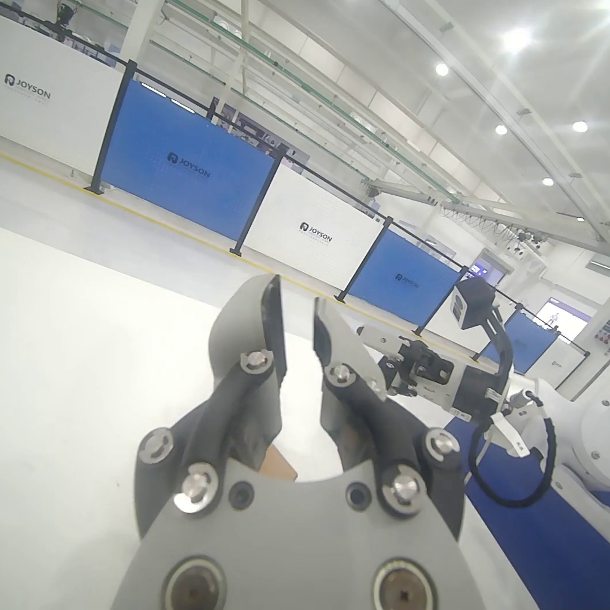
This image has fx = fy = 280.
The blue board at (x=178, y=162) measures three feet across.
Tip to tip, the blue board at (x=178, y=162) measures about five feet.
